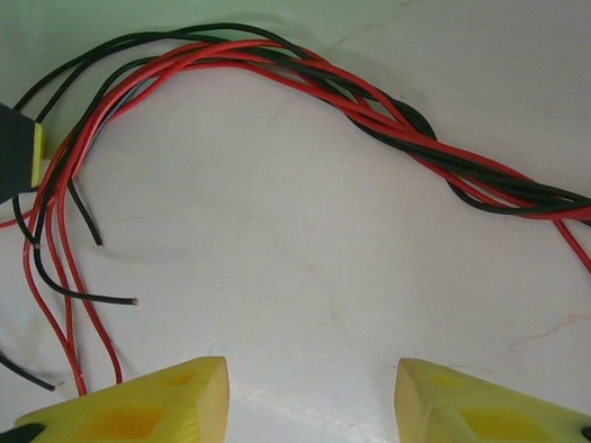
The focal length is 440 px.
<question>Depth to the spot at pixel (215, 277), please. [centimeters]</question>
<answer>24.0 cm</answer>
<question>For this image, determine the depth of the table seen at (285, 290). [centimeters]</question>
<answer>22.8 cm</answer>
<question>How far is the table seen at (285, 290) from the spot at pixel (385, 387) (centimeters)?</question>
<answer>6.8 cm</answer>
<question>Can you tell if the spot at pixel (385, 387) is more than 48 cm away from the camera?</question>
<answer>no</answer>
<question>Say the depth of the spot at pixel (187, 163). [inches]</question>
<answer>9.6 in</answer>
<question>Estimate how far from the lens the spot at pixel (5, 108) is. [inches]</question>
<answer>8.3 in</answer>
